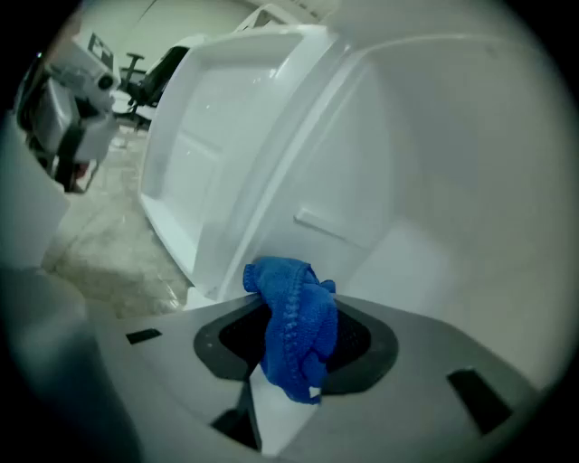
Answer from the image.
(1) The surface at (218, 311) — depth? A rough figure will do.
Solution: 0.07 metres
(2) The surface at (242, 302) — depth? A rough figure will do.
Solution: 0.08 metres
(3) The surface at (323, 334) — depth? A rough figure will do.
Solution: 0.07 metres
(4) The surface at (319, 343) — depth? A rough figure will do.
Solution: 0.07 metres
